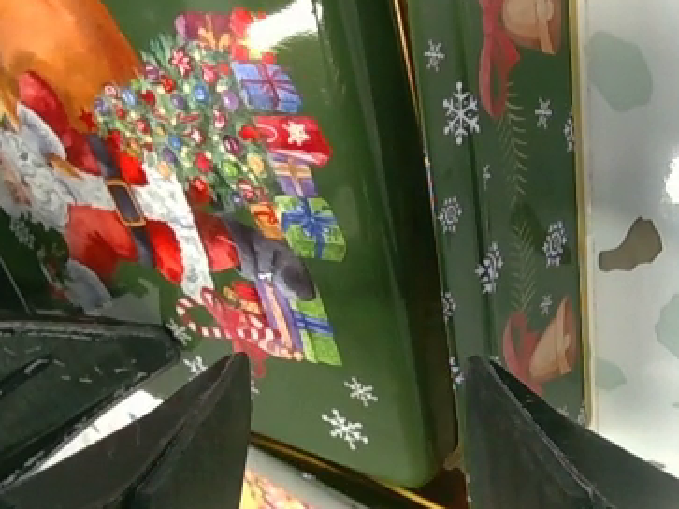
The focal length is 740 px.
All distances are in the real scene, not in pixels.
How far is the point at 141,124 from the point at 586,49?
102 mm

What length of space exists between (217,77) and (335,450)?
93mm

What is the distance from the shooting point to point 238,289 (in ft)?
0.588

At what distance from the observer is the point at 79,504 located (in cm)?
7.5

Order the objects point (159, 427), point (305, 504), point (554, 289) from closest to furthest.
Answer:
point (159, 427)
point (554, 289)
point (305, 504)

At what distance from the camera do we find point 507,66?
0.147 meters

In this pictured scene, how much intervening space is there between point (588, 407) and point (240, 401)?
11.0cm

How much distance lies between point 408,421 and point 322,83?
0.245ft

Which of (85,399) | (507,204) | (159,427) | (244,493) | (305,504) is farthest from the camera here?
(244,493)

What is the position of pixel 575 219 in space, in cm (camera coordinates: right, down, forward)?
(5.7, -0.8, 17.7)

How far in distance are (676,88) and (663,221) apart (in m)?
0.031

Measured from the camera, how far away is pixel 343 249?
0.484ft

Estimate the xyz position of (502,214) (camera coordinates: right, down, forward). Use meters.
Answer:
(0.034, -0.008, 0.153)

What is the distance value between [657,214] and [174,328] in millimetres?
133

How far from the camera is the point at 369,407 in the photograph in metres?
0.165

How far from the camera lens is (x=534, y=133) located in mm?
158

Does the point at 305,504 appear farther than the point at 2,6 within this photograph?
Yes

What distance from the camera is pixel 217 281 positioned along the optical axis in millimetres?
184

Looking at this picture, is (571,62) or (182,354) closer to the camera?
(571,62)

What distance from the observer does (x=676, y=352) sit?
0.581 ft

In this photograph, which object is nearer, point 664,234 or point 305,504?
point 664,234

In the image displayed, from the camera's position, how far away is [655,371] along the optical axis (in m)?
0.183

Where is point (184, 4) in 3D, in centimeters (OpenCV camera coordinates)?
(-2.9, -4.7, 14.2)
